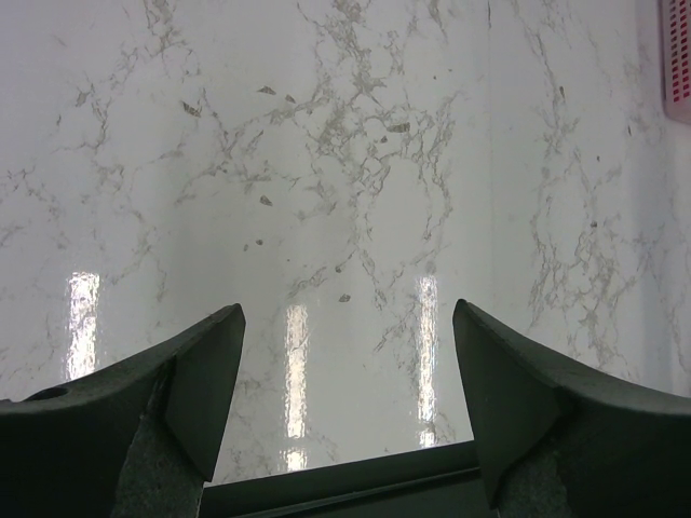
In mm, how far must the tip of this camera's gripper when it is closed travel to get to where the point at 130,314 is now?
212

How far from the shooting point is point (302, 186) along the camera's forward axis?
35.3cm

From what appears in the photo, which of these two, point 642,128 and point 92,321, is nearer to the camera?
point 92,321

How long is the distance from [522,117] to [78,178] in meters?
0.428

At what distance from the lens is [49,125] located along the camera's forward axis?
27.9cm

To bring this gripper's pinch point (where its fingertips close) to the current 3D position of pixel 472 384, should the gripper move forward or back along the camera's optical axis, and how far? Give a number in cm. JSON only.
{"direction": "back", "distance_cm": 2.3}

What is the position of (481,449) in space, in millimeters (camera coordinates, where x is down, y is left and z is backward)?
(53, -36, -117)

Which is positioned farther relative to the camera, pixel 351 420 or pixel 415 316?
pixel 415 316

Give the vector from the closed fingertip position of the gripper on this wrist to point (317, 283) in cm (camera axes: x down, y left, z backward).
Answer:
(0.0, 2.6, -20.4)

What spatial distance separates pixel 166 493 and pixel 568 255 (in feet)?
1.618

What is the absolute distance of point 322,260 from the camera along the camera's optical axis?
0.356 metres

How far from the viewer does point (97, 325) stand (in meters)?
0.285

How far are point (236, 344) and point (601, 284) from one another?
501 millimetres

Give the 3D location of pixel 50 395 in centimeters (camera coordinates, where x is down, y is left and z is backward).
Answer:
(2.4, 5.4, -7.5)

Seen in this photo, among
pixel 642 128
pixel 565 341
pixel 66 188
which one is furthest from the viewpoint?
pixel 642 128

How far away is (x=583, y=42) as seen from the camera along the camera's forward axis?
0.517 meters

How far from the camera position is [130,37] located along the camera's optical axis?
30.3 centimetres

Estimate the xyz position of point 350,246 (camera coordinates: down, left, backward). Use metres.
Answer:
(-0.012, 0.001, -0.368)

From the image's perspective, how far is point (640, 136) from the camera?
55.5 centimetres

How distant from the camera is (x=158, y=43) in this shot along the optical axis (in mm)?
311

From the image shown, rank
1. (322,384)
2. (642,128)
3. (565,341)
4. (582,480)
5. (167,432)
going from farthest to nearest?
1. (642,128)
2. (565,341)
3. (322,384)
4. (167,432)
5. (582,480)

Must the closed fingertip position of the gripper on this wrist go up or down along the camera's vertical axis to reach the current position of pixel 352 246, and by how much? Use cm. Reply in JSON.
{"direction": "up", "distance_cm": 3.1}

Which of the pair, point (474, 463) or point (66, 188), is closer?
point (66, 188)

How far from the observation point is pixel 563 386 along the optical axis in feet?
0.249

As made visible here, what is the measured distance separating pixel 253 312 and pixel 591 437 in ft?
0.952

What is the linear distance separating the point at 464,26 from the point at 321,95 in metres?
0.191
